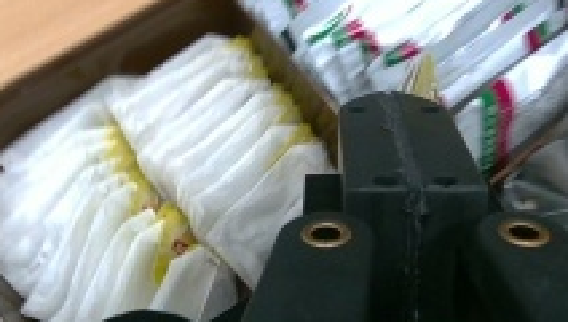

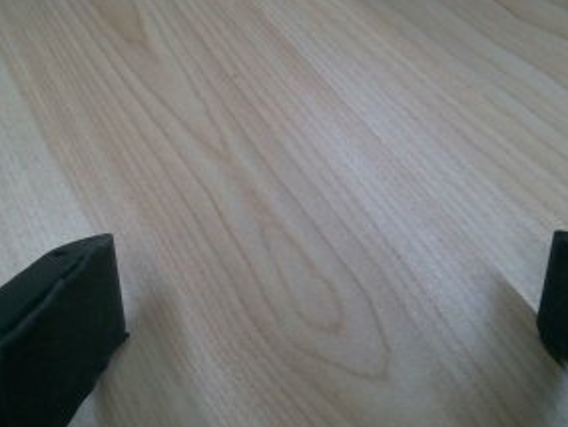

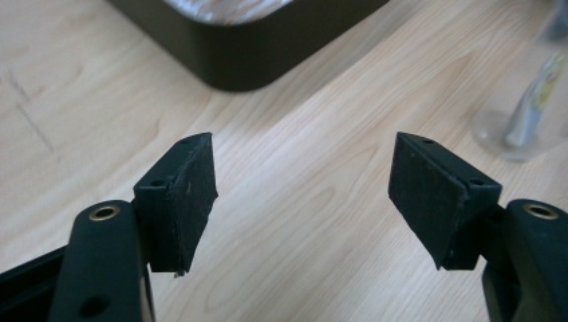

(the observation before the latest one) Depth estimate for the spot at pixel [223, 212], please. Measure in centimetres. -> 11
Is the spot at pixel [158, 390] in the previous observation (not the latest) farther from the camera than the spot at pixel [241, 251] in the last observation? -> Nope
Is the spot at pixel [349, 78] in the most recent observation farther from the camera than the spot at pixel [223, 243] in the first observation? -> Yep
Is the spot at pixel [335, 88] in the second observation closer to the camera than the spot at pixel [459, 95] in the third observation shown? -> Yep
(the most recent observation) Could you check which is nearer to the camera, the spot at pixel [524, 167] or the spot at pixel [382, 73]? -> spot at pixel [524, 167]
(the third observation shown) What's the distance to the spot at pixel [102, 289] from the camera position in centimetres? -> 5
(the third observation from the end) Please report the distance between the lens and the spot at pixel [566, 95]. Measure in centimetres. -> 21
